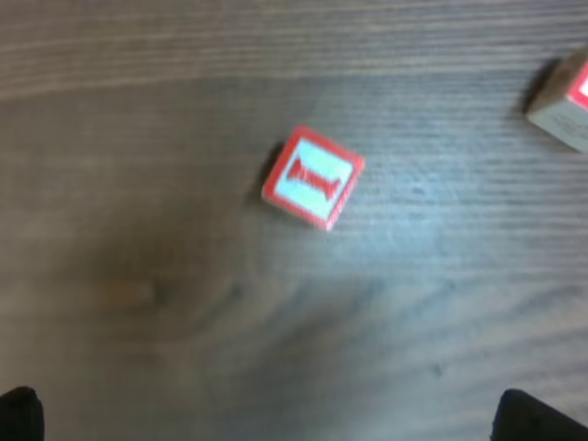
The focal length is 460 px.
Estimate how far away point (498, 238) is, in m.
0.196
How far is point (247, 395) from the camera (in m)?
0.207
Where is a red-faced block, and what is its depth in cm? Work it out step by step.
Pixel: (317, 169)
Edge pixels: (294, 214), (332, 142)
Size in pixels = √((332 - 294)² + (214 - 142)²) = 81 px
True size ≈ 3.0 cm
Distance from the camera = focal length · true size / size in pixels = 460 · 3.0 / 81 = 17.0 cm
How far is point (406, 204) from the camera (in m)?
0.198
